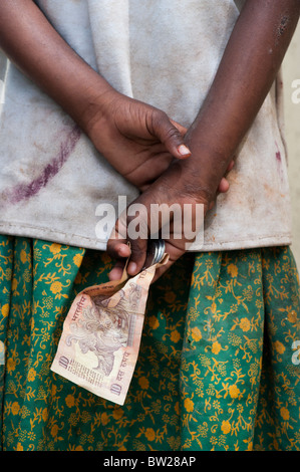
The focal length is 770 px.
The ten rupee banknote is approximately 2.4 in in width.
